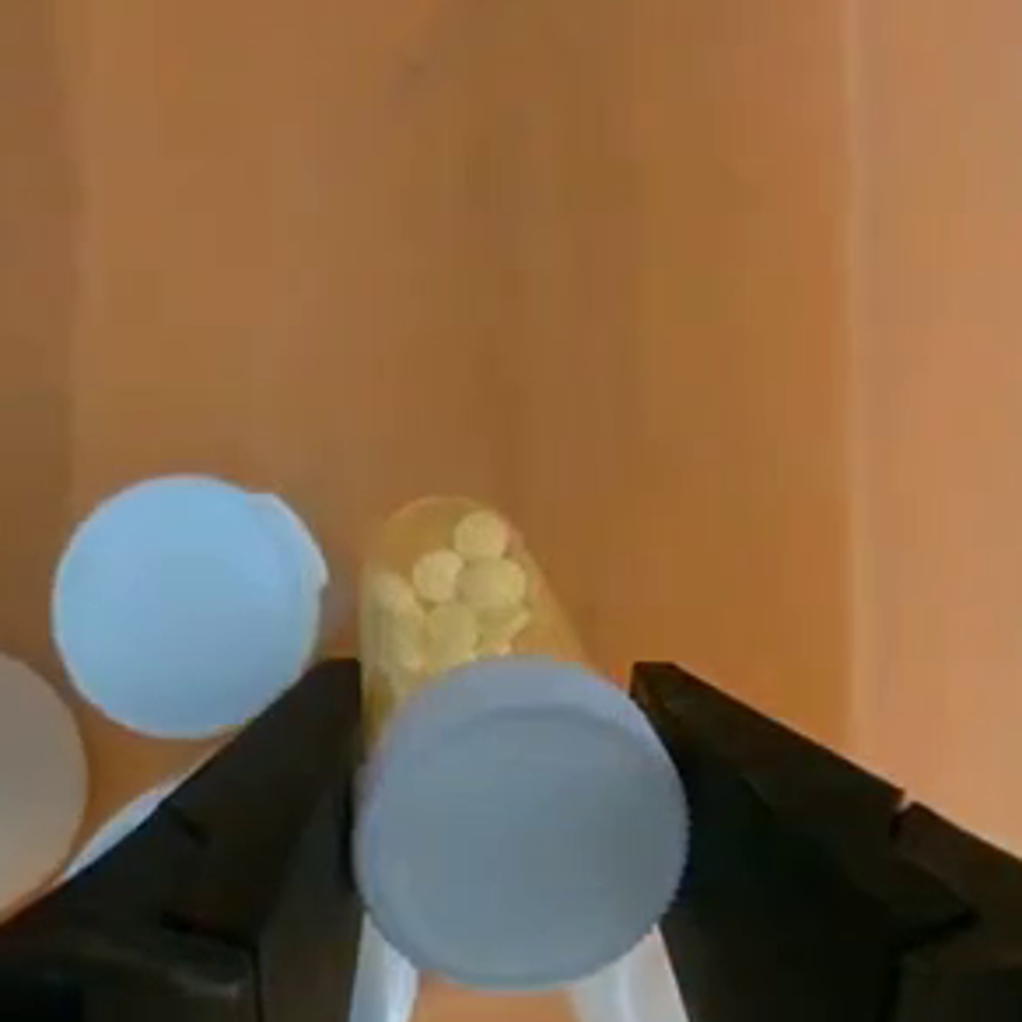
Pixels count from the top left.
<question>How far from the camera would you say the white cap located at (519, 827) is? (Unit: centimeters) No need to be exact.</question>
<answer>About 8 cm.</answer>
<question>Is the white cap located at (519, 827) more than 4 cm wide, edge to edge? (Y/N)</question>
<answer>N.</answer>
